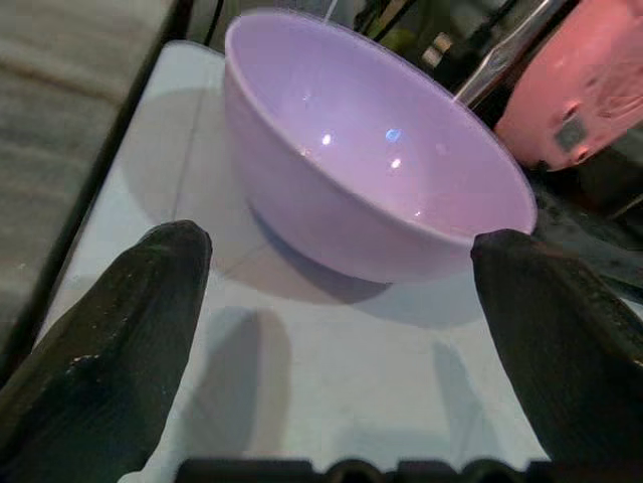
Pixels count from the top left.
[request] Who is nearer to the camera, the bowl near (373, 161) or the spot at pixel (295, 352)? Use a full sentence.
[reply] In the depth comparison of the bowl near (373, 161) and the spot at pixel (295, 352), the closer one is the spot at pixel (295, 352).
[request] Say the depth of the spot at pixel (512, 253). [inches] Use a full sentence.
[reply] Measured from the camera, the spot at pixel (512, 253) is 3.4 in away.
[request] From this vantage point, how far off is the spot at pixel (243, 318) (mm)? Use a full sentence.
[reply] The spot at pixel (243, 318) appears at a camera distance of 140 mm.
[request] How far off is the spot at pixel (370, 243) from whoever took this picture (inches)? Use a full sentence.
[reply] Along the camera's viewing axis, the spot at pixel (370, 243) is 4.8 in out.
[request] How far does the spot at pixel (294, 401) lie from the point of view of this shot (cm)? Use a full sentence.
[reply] In this image, the depth of the spot at pixel (294, 401) is roughly 12.9 cm.
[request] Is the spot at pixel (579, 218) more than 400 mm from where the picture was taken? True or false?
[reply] False.
